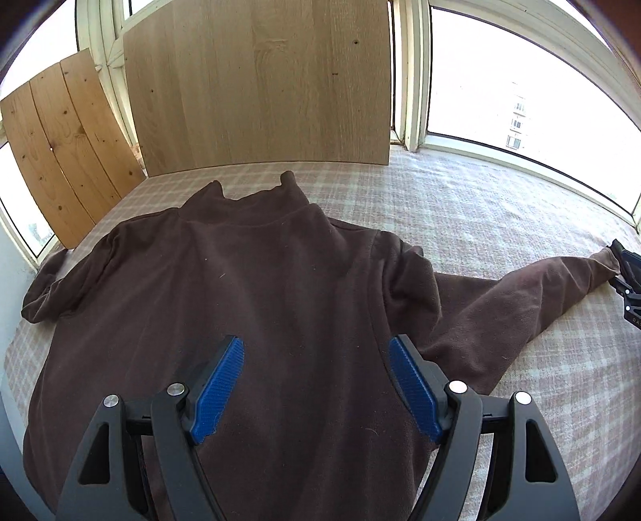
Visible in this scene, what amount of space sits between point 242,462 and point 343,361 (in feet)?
0.334

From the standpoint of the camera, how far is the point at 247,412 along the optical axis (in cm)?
13.9

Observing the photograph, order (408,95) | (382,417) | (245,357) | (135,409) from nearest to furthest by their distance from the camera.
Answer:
(135,409) < (382,417) < (245,357) < (408,95)

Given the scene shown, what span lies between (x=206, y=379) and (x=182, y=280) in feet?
0.592

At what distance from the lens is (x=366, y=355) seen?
0.540 ft

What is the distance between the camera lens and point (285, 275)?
0.218 metres

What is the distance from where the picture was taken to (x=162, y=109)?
36.3 cm

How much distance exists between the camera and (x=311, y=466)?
11.7 cm

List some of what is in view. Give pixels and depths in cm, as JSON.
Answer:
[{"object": "checked cloth", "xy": [481, 209], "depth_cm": 28.2}, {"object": "pale wood board", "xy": [257, 80], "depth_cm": 31.4}]

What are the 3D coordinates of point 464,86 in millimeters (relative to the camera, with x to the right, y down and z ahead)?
(294, -357, 319)

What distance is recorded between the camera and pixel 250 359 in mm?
168

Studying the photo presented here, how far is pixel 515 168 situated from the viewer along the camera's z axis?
1.214ft

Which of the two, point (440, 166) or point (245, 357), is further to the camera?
point (440, 166)

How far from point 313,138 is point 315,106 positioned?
0.057 m

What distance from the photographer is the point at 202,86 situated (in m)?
0.327

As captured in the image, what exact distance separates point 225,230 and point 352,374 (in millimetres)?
206

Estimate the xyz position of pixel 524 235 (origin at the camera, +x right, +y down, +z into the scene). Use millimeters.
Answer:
(280, -43, 241)

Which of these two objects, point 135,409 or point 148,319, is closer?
point 135,409
